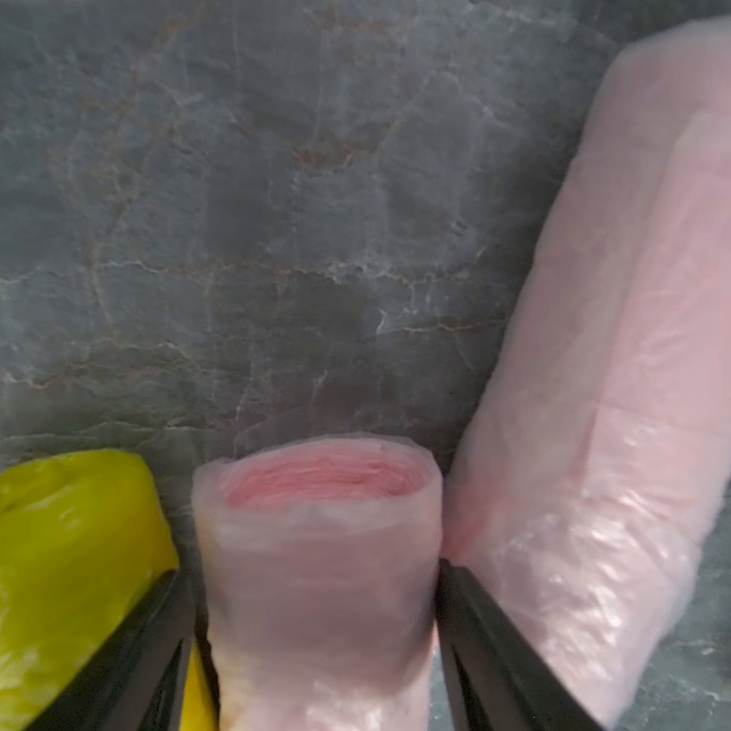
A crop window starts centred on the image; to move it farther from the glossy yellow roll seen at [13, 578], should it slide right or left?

right

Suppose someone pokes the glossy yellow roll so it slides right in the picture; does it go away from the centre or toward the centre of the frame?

toward the centre

